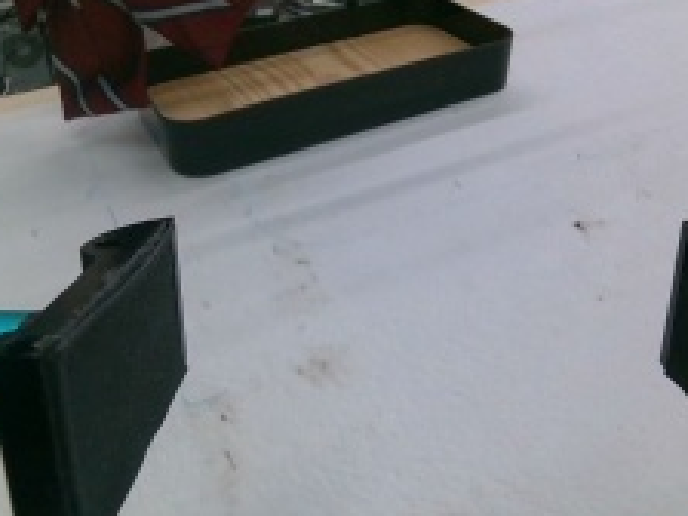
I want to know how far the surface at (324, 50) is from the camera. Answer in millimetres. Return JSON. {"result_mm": 406}
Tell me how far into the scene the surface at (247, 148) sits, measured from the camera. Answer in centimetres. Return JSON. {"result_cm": 31.8}
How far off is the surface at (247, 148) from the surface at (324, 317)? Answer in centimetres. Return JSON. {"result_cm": 11.3}
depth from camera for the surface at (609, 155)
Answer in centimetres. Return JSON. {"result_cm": 31.6}
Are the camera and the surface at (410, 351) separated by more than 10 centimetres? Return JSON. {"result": true}
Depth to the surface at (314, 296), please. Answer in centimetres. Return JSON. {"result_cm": 25.0}
